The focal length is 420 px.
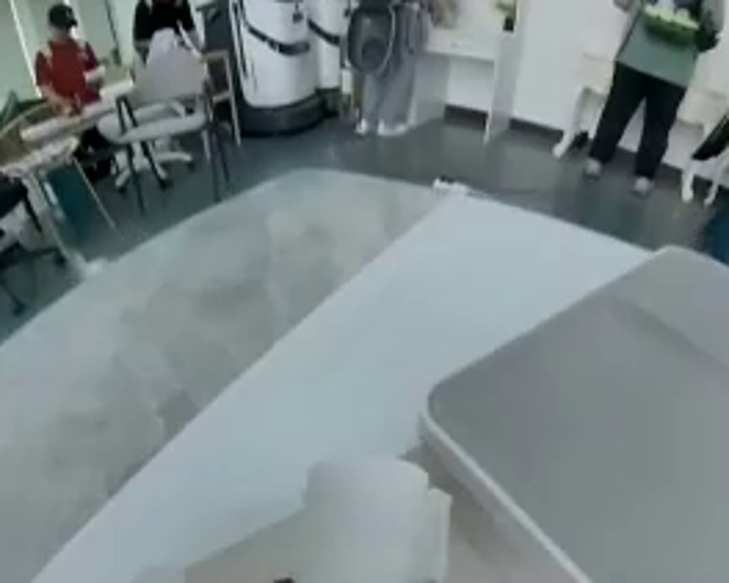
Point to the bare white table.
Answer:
[263, 338]

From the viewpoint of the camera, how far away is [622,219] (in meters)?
1.900

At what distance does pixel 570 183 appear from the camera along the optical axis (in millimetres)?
2216

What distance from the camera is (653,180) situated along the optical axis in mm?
2255

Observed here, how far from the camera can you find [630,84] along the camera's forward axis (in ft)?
7.099

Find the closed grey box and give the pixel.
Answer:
(694, 448)

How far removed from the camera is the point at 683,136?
2438 mm

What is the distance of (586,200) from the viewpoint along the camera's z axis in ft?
6.769

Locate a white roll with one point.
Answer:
(363,531)
